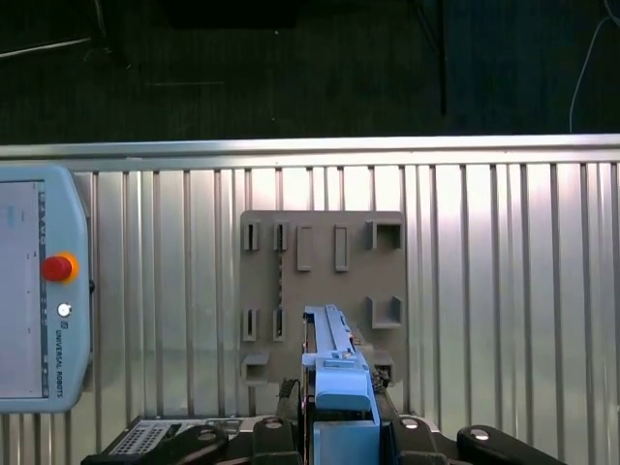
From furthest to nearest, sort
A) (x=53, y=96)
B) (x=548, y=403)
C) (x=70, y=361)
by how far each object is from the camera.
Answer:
(x=53, y=96) → (x=548, y=403) → (x=70, y=361)

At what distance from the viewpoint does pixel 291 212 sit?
0.484 metres

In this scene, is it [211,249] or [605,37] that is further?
[605,37]

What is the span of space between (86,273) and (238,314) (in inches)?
7.31

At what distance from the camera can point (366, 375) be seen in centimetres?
14.3

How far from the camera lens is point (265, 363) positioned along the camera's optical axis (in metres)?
0.445

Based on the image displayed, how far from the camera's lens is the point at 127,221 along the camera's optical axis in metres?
0.491

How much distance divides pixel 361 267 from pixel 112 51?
3.926 ft

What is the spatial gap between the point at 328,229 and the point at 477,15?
127.1 cm

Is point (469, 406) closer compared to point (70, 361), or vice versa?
point (70, 361)

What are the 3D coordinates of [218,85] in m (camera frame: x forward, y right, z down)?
(1.305, -0.308, -0.519)

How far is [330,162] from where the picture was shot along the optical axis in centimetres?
49.2

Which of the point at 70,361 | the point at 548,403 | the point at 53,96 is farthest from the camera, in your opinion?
the point at 53,96

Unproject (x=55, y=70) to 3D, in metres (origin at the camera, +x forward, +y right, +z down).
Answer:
(1.298, -0.865, -0.574)

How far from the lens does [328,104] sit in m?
1.308

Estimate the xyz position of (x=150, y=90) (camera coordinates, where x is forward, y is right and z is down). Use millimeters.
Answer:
(1303, -540, -503)

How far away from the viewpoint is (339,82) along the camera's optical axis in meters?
1.309

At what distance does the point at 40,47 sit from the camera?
3.694 ft

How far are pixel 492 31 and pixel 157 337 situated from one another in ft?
4.786

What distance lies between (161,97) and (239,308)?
42.46 inches

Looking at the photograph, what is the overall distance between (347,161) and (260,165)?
0.111m

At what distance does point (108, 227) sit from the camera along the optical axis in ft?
1.606
